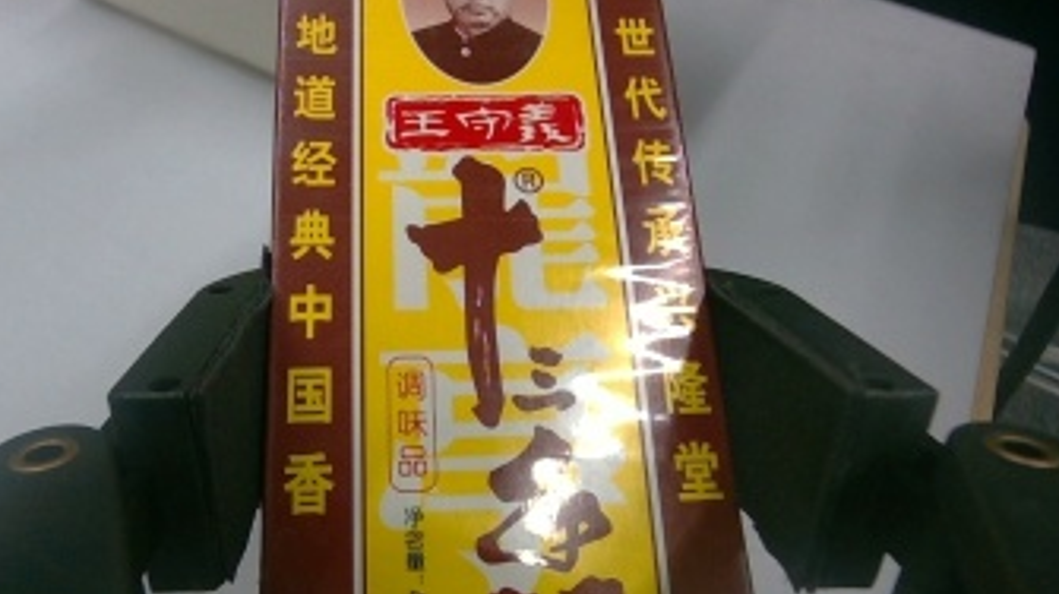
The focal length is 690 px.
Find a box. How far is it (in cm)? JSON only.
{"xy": [501, 494], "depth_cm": 7.6}
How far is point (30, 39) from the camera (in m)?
0.274
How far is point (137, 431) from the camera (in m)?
0.065
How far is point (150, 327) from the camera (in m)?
0.191
